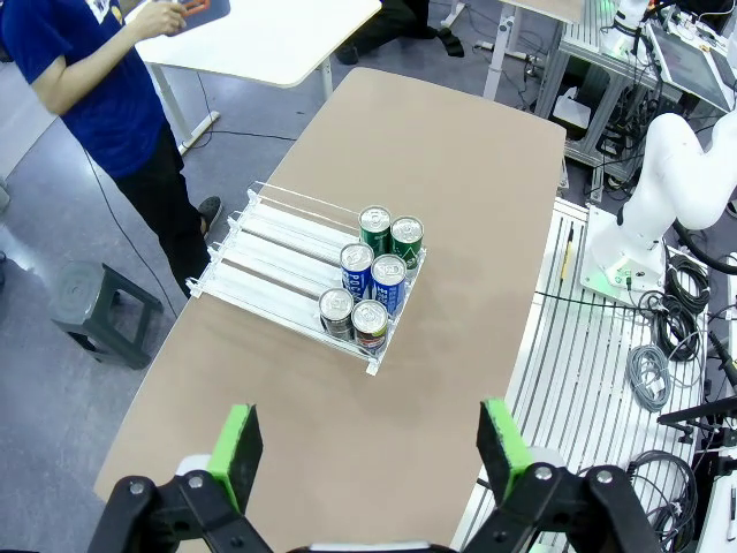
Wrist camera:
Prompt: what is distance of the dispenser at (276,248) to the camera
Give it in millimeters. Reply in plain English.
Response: The dispenser at (276,248) has a depth from the camera of 780 millimeters.

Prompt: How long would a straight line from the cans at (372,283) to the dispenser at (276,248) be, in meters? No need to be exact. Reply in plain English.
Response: The distance of the cans at (372,283) from the dispenser at (276,248) is about 0.24 meters.

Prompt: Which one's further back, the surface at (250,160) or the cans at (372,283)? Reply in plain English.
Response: Between the cans at (372,283) and the surface at (250,160), the one that lies farther from the camera is the surface at (250,160).

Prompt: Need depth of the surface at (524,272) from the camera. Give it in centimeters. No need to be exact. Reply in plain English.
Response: Looking through the camera, the surface at (524,272) is about 76 centimeters away.

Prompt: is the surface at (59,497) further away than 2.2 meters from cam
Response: Nope.

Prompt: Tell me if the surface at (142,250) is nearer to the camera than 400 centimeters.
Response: Yep.

